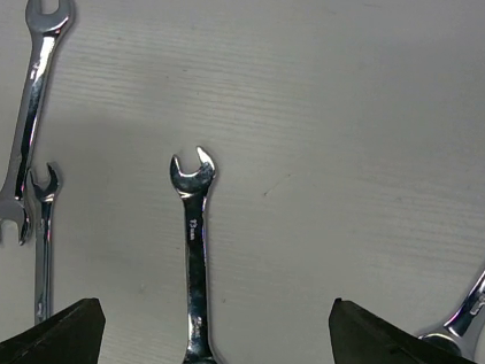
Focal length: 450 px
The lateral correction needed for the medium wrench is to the left.
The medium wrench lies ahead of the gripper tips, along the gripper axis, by 3.4 inches.
